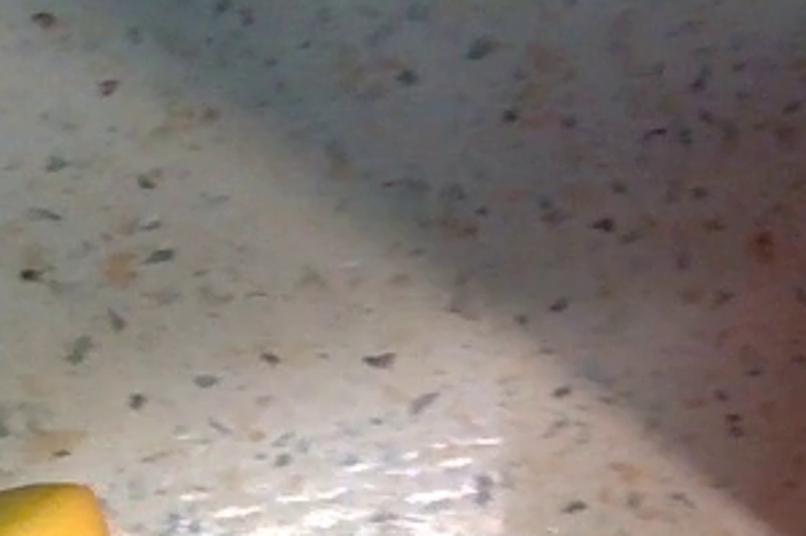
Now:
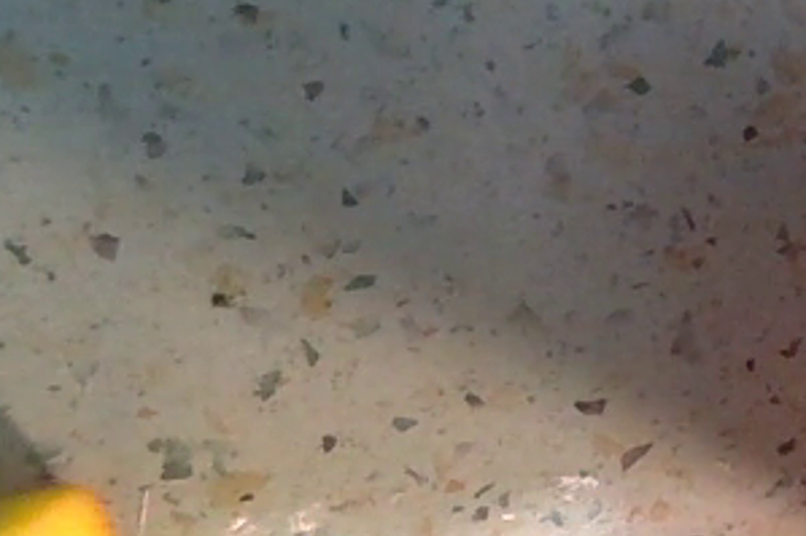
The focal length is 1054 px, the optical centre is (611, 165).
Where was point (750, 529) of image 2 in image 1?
[533, 466]
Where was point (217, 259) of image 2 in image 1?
[25, 239]
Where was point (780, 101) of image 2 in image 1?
[536, 88]
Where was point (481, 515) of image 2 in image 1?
[282, 461]
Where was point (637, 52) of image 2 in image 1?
[404, 48]
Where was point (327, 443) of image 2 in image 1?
[135, 401]
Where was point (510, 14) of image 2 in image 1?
[286, 18]
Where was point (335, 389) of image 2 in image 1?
[141, 351]
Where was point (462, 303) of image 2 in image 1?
[255, 272]
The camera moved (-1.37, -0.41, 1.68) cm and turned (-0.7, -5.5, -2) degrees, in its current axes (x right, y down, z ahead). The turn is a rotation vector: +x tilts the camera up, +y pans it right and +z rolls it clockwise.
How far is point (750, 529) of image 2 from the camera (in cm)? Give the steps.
In image 1: (533, 466)
Lens distortion: small
With the camera's turn undone = (533, 466) rotated by (0.7, 5.5, 2) degrees = (624, 450)
Disparity in x = 624 − 750 = -126 px
Pixels from centre = 624 − 611 = 13 px
Depth = (focal length × move right − pixels from centre × move ahead) / disparity = (1054 × (-1.37) − 13 × 1.68) / (-126) = (-1443.98 − 21.84) / (-126) = -1465.82 / (-126) = 11.6 cm
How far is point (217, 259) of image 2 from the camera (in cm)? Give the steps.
In image 1: (25, 239)
Lens distortion: small
With the camera's turn undone = (25, 239) rotated by (0.7, 5.5, 2) degrees = (150, 205)
Disparity in x = 150 − 217 = -67 px
Pixels from centre = 150 − 611 = -461 px
Depth = (focal length × move right − pixels from centre × move ahead) / disparity = (1054 × (-1.37) − (-461) × 1.68) / (-67) = (-1443.98 − (-774.48)) / (-67) = -669.5 / (-67) = 10.0 cm
